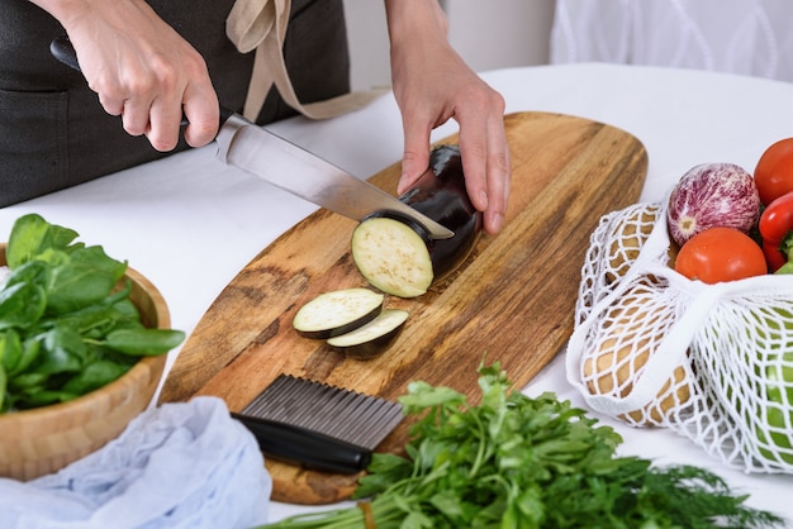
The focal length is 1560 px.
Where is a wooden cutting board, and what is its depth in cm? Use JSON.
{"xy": [445, 318], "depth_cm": 120.7}
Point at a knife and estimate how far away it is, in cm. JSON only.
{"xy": [293, 165], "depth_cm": 122.1}
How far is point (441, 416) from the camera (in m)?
0.98
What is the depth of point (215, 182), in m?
1.41
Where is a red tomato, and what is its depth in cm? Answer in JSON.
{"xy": [721, 256], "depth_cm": 110.7}
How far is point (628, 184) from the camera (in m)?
1.42
